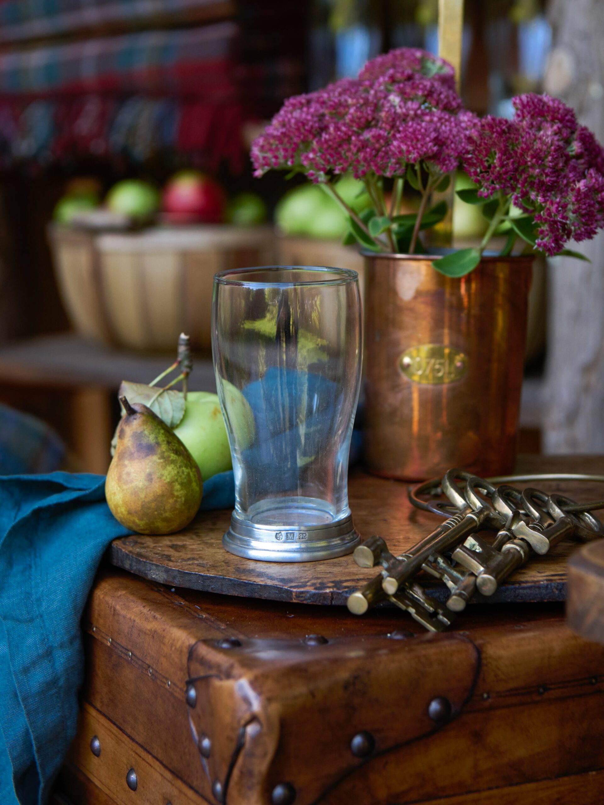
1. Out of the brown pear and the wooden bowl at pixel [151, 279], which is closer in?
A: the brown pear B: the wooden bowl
A: the brown pear
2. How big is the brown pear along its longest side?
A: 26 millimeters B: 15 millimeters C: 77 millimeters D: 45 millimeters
C: 77 millimeters
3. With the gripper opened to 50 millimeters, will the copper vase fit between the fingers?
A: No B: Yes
A: No
